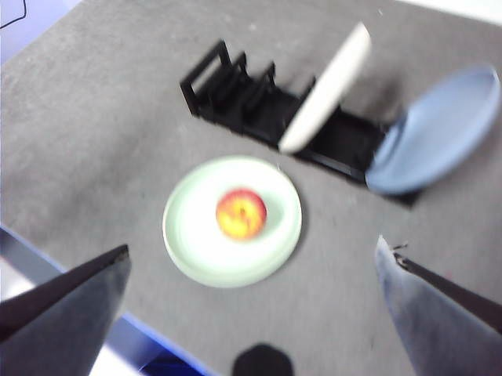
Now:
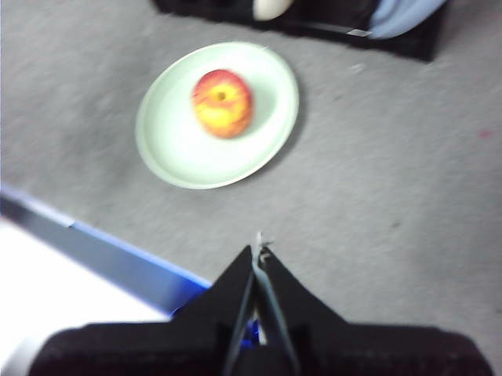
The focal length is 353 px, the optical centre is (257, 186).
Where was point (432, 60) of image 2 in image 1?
[413, 210]
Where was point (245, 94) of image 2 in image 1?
[262, 212]
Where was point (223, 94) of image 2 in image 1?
[243, 211]
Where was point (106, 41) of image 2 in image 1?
[142, 130]
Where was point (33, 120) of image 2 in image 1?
[63, 187]
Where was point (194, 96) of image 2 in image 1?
[220, 207]
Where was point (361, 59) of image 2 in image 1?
[357, 195]
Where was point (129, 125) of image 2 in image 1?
[152, 210]
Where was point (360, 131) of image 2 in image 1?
[350, 255]
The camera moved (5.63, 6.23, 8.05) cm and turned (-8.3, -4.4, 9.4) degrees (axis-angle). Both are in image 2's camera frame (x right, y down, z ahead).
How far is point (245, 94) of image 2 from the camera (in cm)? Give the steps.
In image 1: (262, 212)
Lens distortion: small
With the camera's turn undone = (262, 212) rotated by (8.3, 4.4, -9.4) degrees = (289, 158)
Parallax in y = 158 - 94 = 64 px
Pixels from centre = 158 - 186 = -28 px
Depth = (focal length * move down - pixels from centre * move ahead) / parallax = (353 * 6.23 - (-28) * 8.05) / 64 = (2199.19 - (-225.4)) / 64 = 2424.59 / 64 = 37.9 cm
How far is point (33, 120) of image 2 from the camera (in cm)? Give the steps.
In image 1: (63, 187)
Lens distortion: small
With the camera's turn undone = (63, 187) rotated by (8.3, 4.4, -9.4) degrees = (95, 165)
Parallax in x = 95 - 33 = 62 px
Pixels from centre = 95 - 257 = -162 px
Depth = (focal length * move right - pixels from centre * move ahead) / parallax = (353 * 5.63 - (-162) * 8.05) / 62 = (1987.39 - (-1304.1)) / 62 = 3291.49 / 62 = 53.1 cm
